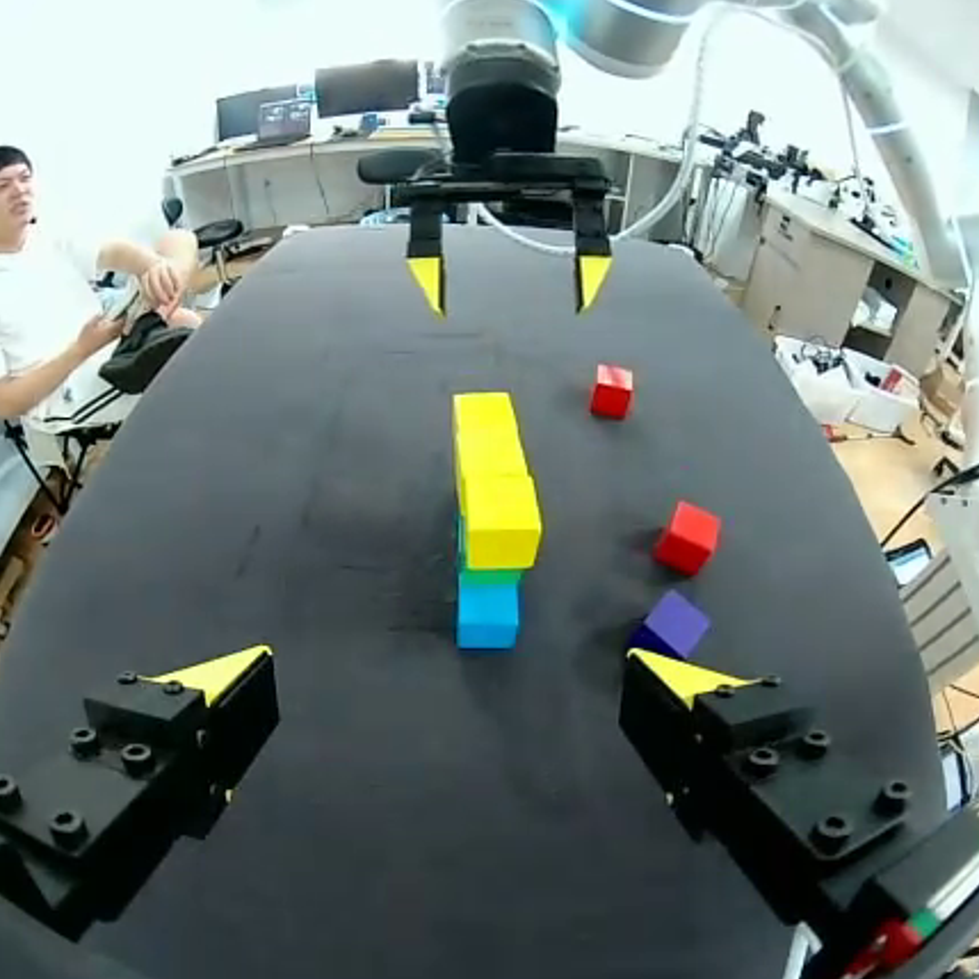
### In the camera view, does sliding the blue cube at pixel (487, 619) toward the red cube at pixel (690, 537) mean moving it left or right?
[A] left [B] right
B

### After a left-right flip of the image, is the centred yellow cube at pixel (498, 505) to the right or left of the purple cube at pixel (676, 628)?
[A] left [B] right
B

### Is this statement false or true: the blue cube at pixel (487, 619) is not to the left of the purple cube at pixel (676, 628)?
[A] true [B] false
B

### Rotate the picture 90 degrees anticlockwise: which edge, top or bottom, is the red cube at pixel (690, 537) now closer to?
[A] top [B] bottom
A

